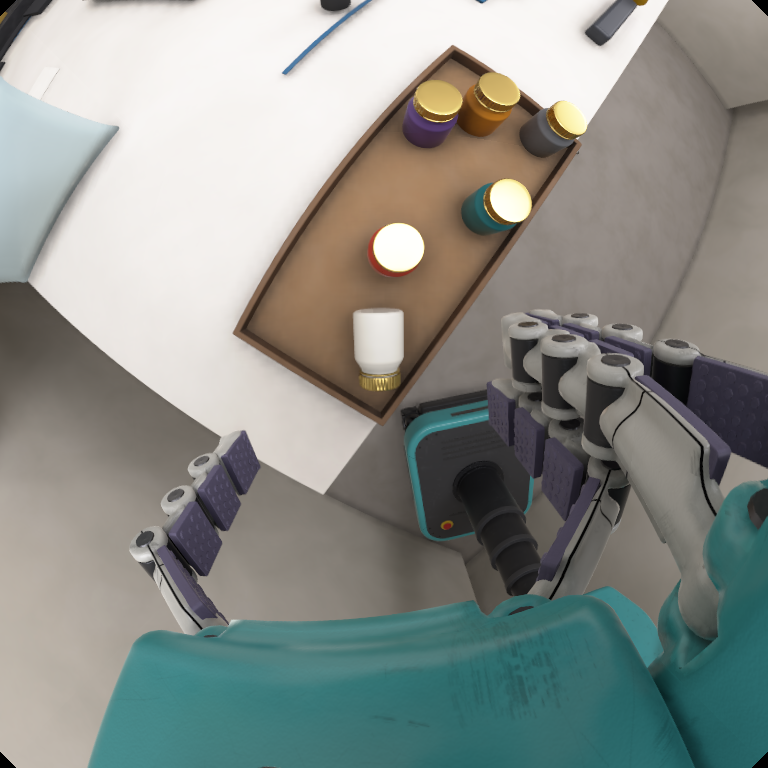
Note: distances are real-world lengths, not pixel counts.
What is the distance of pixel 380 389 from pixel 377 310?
8.7cm

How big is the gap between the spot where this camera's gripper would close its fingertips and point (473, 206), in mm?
277

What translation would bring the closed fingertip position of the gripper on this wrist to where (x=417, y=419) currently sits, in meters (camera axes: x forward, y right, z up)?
(0.932, 0.122, -0.100)

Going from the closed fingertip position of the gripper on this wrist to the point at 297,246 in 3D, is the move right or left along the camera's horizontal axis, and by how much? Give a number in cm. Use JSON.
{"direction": "left", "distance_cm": 9.4}

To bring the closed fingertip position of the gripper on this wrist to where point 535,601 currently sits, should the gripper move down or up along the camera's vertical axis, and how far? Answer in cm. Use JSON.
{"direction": "down", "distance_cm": 1.9}

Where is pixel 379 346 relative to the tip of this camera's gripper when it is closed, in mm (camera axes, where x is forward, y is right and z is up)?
(187, 3, 60)

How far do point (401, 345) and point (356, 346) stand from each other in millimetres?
49

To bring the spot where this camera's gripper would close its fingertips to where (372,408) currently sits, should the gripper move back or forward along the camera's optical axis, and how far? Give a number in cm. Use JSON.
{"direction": "forward", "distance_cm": 26.4}

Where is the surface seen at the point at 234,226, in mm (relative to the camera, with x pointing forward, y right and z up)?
(336, -186, 196)

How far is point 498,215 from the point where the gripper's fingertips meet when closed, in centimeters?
24.9

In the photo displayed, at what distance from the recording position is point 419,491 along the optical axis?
1083 millimetres

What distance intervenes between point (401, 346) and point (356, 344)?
0.050 meters

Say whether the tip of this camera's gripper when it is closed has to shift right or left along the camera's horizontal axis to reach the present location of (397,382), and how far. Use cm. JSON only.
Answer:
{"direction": "right", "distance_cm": 2.3}

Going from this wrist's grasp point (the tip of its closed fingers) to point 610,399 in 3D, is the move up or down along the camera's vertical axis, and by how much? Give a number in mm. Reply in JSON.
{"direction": "up", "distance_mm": 17}

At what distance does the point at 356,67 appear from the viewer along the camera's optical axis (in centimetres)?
27.1

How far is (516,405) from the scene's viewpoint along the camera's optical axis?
0.122m

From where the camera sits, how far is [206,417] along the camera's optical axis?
415 millimetres

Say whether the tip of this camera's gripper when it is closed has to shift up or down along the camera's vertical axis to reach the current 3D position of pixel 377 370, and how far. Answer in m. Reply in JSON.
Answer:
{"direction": "up", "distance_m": 0.035}

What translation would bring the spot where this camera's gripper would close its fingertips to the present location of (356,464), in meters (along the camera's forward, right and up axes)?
(1.157, -0.107, -0.315)

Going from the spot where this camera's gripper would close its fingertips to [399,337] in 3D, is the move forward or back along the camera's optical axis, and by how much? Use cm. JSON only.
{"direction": "forward", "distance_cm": 19.6}
